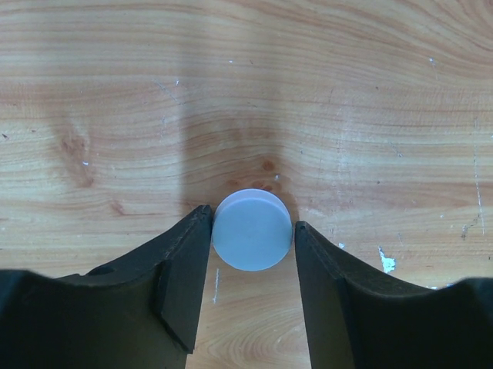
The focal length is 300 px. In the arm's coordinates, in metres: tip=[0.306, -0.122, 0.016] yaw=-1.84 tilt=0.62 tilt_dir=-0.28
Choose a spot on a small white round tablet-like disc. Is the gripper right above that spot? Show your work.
Small white round tablet-like disc: pixel (252, 230)
Spot straight below the gripper: (249, 224)
Gap right in the image ≈ 0.001 m
Gap up in the image ≈ 0.001 m
Image right, in the arm's axes = (cos(yaw), sin(yaw)) = (cos(-1.84), sin(-1.84)) = (-0.266, -0.964)
Image up, in the arm's axes = (-sin(yaw), cos(yaw)) = (0.964, -0.266)
Move = gap right × image right + gap up × image up = 0.001 × (-0.266, -0.964) + 0.001 × (0.964, -0.266) = (0.001, -0.001) m
Goal = tip + move = (0.306, -0.122) + (0.001, -0.001) = (0.307, -0.123) m
Length of the move = √(0.001² + (-0.001)²) = 0.001 m
Lined up (within 0.02 m)? 0.001 < 0.02, so yes
